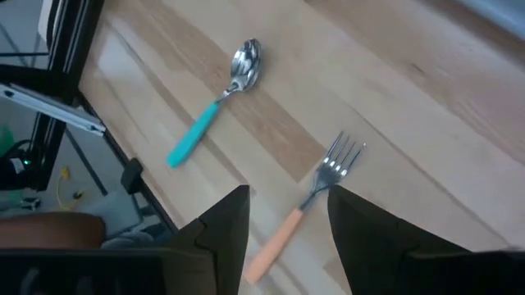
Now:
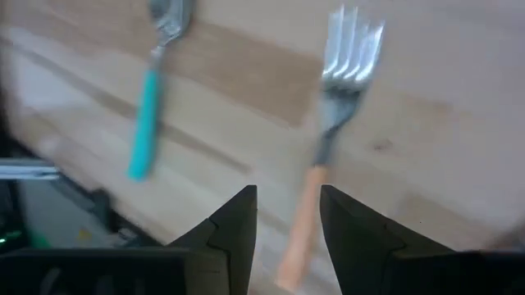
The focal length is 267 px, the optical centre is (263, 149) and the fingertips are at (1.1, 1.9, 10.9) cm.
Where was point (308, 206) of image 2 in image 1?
[283, 232]
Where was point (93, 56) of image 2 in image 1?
[175, 70]
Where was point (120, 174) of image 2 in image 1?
[157, 156]
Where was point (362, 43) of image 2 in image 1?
[345, 157]
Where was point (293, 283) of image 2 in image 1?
[254, 279]
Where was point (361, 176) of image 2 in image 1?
[322, 227]
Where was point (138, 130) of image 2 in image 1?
[187, 135]
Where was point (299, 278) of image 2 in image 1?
[259, 277]
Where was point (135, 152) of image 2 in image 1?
[178, 147]
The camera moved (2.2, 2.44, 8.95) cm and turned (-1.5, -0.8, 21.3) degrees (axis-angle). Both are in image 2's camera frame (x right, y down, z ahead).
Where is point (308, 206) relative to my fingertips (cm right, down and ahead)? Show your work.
In image 1: (283, 232)
Lens distortion: small
With the camera's turn undone = (283, 232) rotated by (1.5, 0.8, -21.3) degrees = (314, 211)
Disparity in x = 314 − 308 = 6 px, too small to triangulate
Depth by eye ≈ 19.2 cm
Right of the camera = (x − centre x) × depth / focal length = (308 − 263) × 19.2 / 267 = 3.2 cm
Down from the camera = (y − centre y) × depth / focal length = (206 − 149) × 19.2 / 267 = 4.1 cm
From the fingertips = (right, down, depth) − fingertips = (3.2, 4.1, 19.2) − (1.1, 1.9, 10.9) = (2.1, 2.2, 8.3) cm
Between the fingers? no
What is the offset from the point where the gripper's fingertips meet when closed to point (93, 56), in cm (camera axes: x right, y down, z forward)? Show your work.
In image 1: (175, 70)
Lens distortion: small
With the camera's turn undone = (175, 70) rotated by (1.5, 0.8, -21.3) degrees = (155, 100)
Disparity in x = 155 − 93 = 62 px
Pixels from centre = 155 − 263 = -108 px
Depth = (focal length × move right − pixels from centre × move ahead) / disparity = (267 × 2.2 − (-108) × 8.95) / 62 = (587.4 − (-966.6)) / 62 = 1554 / 62 = 25.1 cm
Right of the camera ≈ -16.2 cm
Down from the camera ≈ -8.7 cm
From the fingertips = (right, down, depth) − fingertips = (-16.2, -8.7, 25.1) − (1.1, 1.9, 10.9) = (-17.3, -10.6, 14.2) cm
Between the fingers? no
